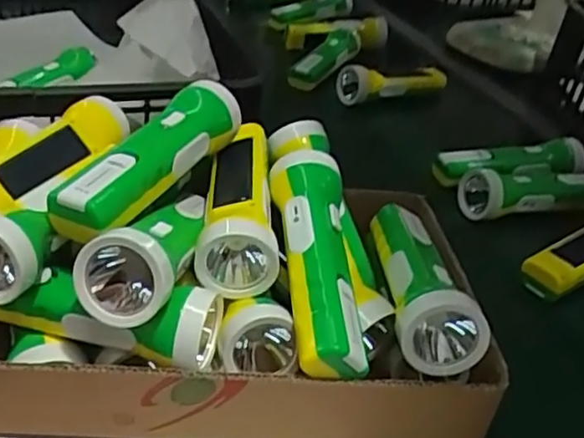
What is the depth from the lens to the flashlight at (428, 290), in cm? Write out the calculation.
Opposite edges: (380, 209), (462, 373)
Actual size across the line of sight ≈ 12.9 cm
Size in the image = √((462 − 380)² + (373 − 209)²) = 183 px
Focal length ≈ 650 px
Depth = focal length × actual size / size in the image = 650 × 12.9 / 183 = 45.8 cm
